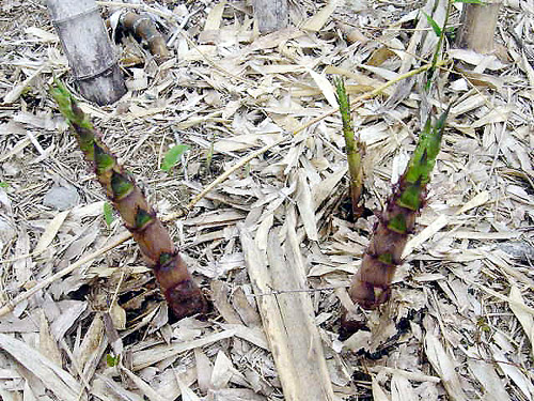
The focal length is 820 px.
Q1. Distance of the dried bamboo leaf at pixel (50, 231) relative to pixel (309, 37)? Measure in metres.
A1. 0.76 m

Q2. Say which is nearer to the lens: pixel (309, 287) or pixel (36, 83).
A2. Pixel (309, 287)

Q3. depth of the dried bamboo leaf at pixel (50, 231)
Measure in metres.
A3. 1.53 m

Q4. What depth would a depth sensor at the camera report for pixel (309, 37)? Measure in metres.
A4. 1.90 m

